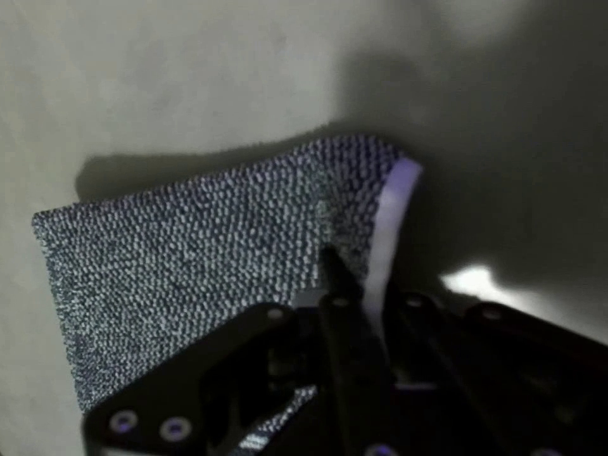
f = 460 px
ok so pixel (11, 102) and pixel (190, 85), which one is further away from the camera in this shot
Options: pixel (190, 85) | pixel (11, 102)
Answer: pixel (11, 102)
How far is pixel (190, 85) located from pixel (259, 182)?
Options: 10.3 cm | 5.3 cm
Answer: 5.3 cm
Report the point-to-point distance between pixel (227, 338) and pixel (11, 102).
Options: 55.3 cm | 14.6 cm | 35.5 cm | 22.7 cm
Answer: 22.7 cm
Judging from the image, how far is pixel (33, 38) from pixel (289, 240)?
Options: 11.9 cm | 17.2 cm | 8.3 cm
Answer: 17.2 cm
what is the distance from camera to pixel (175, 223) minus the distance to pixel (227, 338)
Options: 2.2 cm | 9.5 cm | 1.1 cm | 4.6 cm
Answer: 9.5 cm
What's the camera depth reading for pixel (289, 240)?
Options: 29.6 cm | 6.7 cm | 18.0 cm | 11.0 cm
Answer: 18.0 cm
